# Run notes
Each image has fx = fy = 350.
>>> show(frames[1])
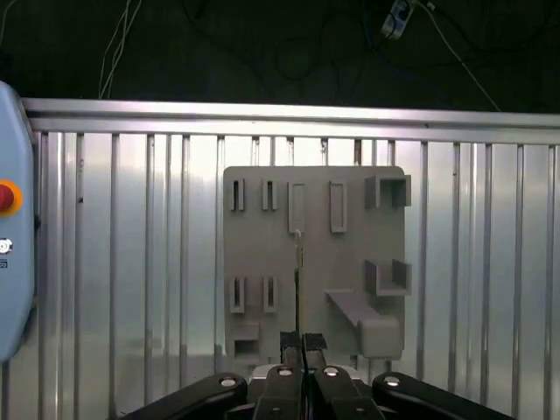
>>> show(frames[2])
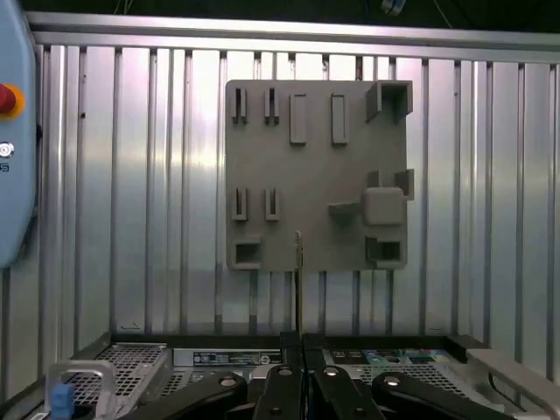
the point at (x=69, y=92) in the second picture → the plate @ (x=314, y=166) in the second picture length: 290 mm
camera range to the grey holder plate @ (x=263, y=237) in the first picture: 393 mm
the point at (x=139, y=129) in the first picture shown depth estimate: 393 mm
